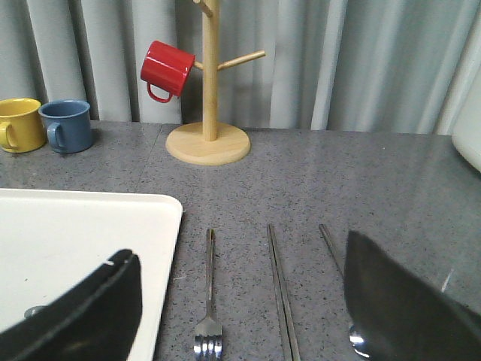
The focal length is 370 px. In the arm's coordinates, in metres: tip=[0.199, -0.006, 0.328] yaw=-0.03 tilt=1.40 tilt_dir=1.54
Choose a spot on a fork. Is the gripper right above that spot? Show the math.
Fork: pixel (207, 344)
Spot straight below the gripper: below the image
Gap right in the image ≈ -0.033 m
Gap up in the image ≈ 0.122 m
Image right, in the arm's axes = (cos(yaw), sin(yaw)) = (cos(-0.03), sin(-0.03)) = (1.000, -0.030)
Image up, in the arm's axes = (-sin(yaw), cos(yaw)) = (0.030, 1.000)
Move = gap right × image right + gap up × image up = -0.033 × (1.000, -0.030) + 0.122 × (0.030, 1.000) = (-0.029, 0.123) m
Goal = tip + move = (0.199, -0.006) + (-0.029, 0.123) = (0.170, 0.117) m
Length of the move = √((-0.029)² + 0.123²) = 0.126 m
Lined up (within 0.02 m)? 0.126 ≥ 0.02, so no
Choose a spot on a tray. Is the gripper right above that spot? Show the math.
Tray: pixel (58, 233)
Spot straight below the gripper: below the image
Gap right in the image ≈ -0.220 m
Gap up in the image ≈ 0.262 m
Image right, in the arm's axes = (cos(yaw), sin(yaw)) = (cos(-0.03), sin(-0.03)) = (1.000, -0.030)
Image up, in the arm's axes = (-sin(yaw), cos(yaw)) = (0.030, 1.000)
Move = gap right × image right + gap up × image up = -0.220 × (1.000, -0.030) + 0.262 × (0.030, 1.000) = (-0.212, 0.269) m
Goal = tip + move = (0.199, -0.006) + (-0.212, 0.269) = (-0.013, 0.263) m
Length of the move = √((-0.212)² + 0.269²) = 0.342 m
Lined up (within 0.02 m)? 0.342 ≥ 0.02, so no
